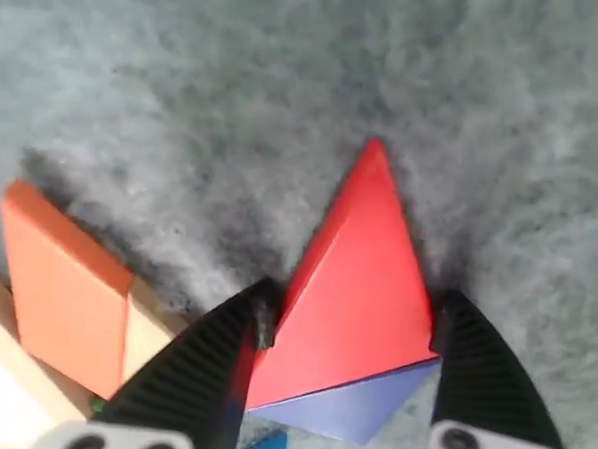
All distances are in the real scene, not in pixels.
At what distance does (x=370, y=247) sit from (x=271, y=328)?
0.034 meters

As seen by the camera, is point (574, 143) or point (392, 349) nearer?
point (574, 143)

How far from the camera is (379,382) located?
0.123 metres

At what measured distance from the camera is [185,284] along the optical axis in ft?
0.376

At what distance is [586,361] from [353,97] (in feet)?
0.369

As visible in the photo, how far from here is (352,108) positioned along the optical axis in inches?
3.39

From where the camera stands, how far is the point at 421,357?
119 mm

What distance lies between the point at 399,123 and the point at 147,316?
2.92 inches

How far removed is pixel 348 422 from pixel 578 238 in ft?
0.271

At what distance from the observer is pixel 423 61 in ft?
0.264

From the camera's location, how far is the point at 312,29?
0.077 m

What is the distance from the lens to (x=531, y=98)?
0.278ft

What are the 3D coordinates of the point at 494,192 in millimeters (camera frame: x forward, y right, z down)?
(98, 43, -7)

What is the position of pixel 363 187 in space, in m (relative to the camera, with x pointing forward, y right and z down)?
(0.091, 0.013, -0.008)

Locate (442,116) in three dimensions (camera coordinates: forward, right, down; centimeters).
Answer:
(8.7, 2.8, -2.1)

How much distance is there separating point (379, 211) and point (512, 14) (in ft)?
0.141

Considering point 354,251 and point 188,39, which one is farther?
point 354,251

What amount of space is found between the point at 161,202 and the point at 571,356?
4.95 inches

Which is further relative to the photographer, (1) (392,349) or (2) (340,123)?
(1) (392,349)

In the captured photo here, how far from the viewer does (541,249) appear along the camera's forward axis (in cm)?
10.8

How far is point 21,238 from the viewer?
0.091 metres
